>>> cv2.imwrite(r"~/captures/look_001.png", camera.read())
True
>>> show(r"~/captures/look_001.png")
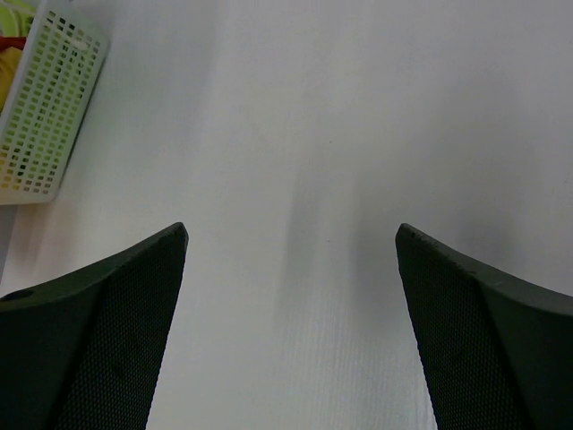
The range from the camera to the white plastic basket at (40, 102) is 0.474 m.
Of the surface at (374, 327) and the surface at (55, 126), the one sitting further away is the surface at (55, 126).
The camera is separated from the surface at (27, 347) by 0.064 m.
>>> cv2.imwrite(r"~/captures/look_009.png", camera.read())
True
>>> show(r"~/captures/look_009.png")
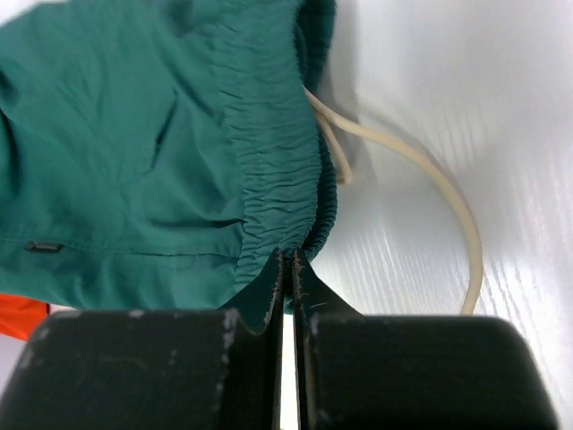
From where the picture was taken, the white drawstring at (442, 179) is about 0.171 m away.
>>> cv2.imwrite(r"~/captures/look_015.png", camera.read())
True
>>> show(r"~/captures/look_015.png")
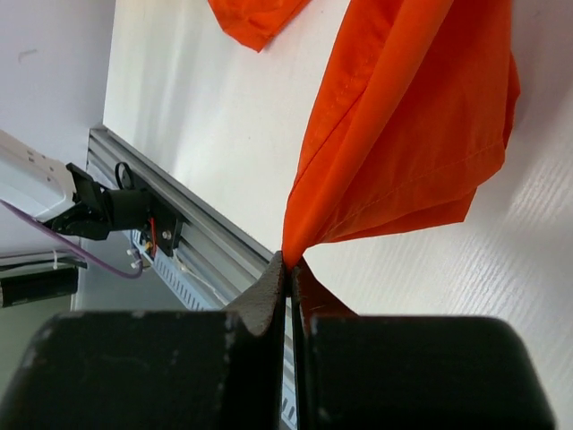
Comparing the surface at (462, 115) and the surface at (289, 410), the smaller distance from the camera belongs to the surface at (462, 115).
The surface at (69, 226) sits 0.429 m from the camera.
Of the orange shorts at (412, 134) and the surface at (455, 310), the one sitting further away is the surface at (455, 310).
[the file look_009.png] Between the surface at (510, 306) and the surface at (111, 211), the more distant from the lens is the surface at (111, 211).
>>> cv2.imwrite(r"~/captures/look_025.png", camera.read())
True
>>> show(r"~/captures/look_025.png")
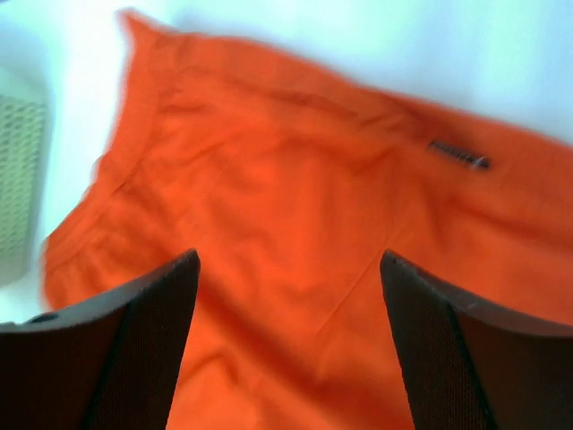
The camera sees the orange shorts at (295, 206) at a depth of 0.293 m.
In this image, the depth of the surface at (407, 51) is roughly 0.255 m.
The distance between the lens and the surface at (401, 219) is 0.259 m.
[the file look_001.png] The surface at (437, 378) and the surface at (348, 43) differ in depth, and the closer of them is the surface at (437, 378).
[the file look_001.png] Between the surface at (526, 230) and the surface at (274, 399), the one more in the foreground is the surface at (526, 230).
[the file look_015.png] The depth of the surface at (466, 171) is 0.174 m.
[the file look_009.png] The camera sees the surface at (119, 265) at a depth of 0.278 m.
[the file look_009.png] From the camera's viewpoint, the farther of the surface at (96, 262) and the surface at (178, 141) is the surface at (96, 262).
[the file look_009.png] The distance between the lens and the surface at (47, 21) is 0.276 m.
